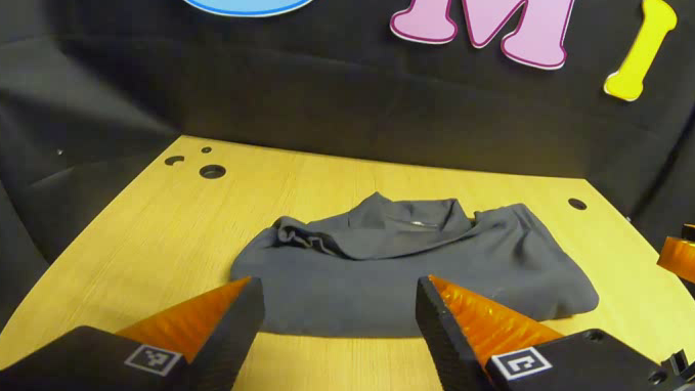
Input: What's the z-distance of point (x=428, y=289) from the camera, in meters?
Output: around 0.15 meters
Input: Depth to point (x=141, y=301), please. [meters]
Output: around 0.33 meters
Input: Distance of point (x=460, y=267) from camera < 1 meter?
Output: yep
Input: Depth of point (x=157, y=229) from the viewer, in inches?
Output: around 18 inches
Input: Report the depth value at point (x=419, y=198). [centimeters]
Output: around 63 centimeters
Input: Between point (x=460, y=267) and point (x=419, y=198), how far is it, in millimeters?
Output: around 202 millimeters
